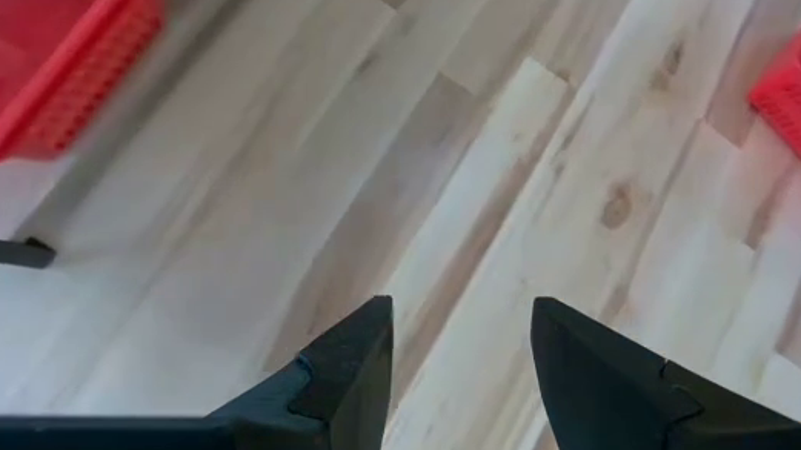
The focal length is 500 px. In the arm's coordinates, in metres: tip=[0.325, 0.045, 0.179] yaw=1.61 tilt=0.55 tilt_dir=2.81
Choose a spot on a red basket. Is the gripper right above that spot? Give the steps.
Red basket: at (45, 17)
Where the gripper would land: (373, 319)
Error right in the picture ≈ -0.170 m
Error up in the picture ≈ 0.147 m
Picture right, in the arm's axes = (cos(yaw), sin(yaw)) = (cos(1.61), sin(1.61)) = (-0.039, 0.999)
Picture up, in the arm's axes = (-sin(yaw), cos(yaw)) = (-0.999, -0.039)
Move = error right × picture right + error up × picture up = -0.170 × (-0.039, 0.999) + 0.147 × (-0.999, -0.039) = (-0.140, -0.176) m
New position = tip + move = (0.325, 0.045) + (-0.140, -0.176) = (0.185, -0.131) m
Length of the move = √((-0.140)² + (-0.176)²) = 0.225 m
Lined up (within 0.02 m)? 0.225 ≥ 0.02, so no
